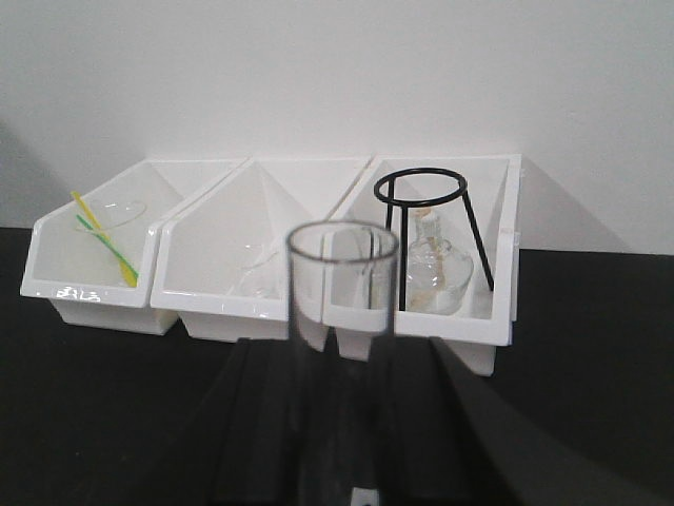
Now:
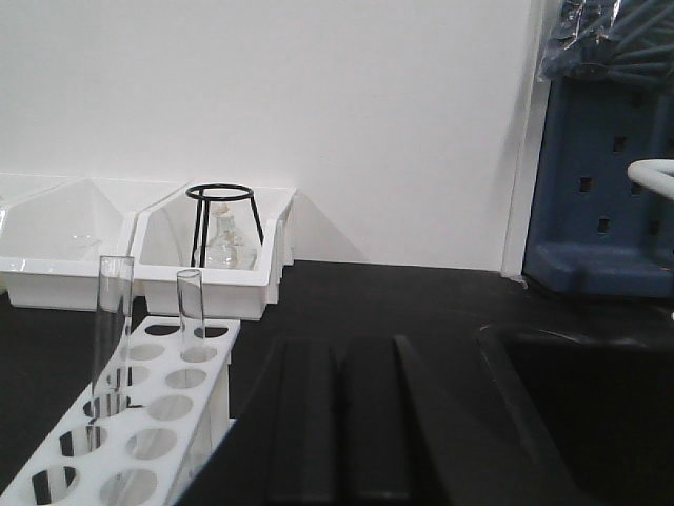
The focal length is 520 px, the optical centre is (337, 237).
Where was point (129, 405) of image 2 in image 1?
out of view
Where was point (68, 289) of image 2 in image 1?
[246, 325]
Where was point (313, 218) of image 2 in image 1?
[545, 194]
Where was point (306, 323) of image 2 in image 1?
[563, 383]
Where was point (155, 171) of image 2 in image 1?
[330, 145]
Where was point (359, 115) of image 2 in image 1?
[630, 34]
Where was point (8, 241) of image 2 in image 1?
[176, 267]
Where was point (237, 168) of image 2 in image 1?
[435, 132]
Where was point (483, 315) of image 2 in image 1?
out of view
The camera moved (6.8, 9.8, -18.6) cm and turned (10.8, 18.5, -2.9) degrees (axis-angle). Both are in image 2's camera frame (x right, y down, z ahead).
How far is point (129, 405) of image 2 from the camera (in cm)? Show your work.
Match in image 1: out of view, so can't triangulate
Depth by eye ≈ 28.2 cm
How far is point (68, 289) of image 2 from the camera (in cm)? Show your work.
Match in image 1: (246, 325)
Lens distortion: small
Corrected for the turn = (246, 325) rotated by (-10.8, -18.5, 2.9) degrees = (36, 439)
Shift in y = 439 - 289 = 150 px
Pixels from centre = 439 - 237 = 202 px
Depth = (focal length × move down - pixels from centre × move ahead) / shift = (520 × 9.8 - 202 × (-18.6)) / 150 = (5096 - (-3757.2)) / 150 = 8853.2 / 150 = 59.0 cm
